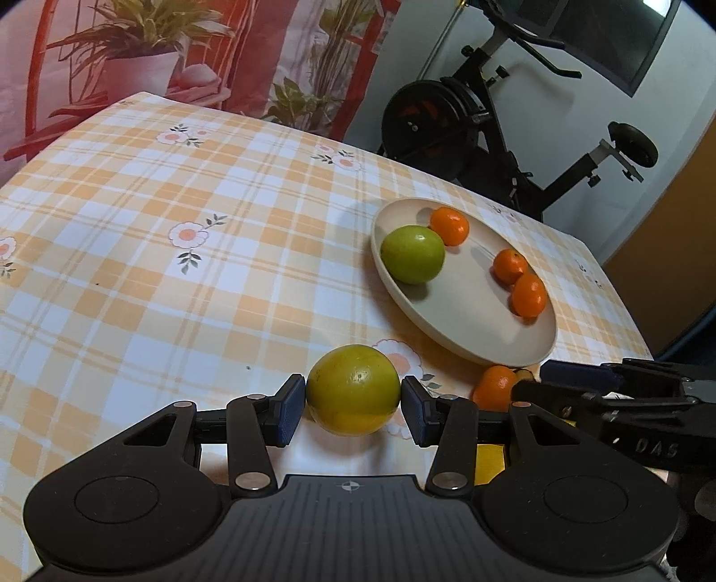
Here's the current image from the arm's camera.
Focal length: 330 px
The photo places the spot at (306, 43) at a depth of 59.8 cm.
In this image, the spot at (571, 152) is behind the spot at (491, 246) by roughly 73.0 cm.
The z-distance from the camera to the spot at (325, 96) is 78.3 cm.
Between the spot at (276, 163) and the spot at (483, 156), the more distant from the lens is the spot at (483, 156).
